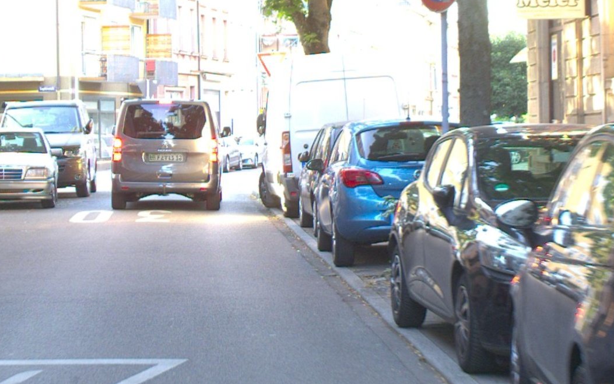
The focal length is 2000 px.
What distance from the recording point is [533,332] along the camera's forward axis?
9.26 meters

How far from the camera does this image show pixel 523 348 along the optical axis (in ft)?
32.3

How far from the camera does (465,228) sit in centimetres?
1214

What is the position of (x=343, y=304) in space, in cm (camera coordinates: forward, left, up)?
(1689, -31, -94)

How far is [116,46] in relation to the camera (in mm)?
75220

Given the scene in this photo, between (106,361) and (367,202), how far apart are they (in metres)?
7.42

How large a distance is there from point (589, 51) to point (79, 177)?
462 inches

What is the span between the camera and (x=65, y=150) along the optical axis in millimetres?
35997

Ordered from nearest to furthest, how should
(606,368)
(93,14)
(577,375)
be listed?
(606,368)
(577,375)
(93,14)

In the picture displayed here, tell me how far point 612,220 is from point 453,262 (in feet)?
15.8

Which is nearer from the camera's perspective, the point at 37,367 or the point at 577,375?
the point at 577,375

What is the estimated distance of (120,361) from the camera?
12631 millimetres

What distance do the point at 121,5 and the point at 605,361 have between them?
65845 mm

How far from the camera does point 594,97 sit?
3161 centimetres

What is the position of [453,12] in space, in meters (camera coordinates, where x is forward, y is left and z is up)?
(16.79, -1.23, 1.49)

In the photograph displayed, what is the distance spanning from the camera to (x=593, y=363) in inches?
289

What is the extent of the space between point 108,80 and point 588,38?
41975 millimetres

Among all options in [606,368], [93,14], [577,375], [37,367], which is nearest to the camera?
[606,368]

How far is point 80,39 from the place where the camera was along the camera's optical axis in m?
71.0

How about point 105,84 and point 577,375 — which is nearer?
point 577,375

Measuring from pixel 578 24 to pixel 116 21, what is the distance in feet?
151

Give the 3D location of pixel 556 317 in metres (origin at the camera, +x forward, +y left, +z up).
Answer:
(8.42, -1.04, -0.52)
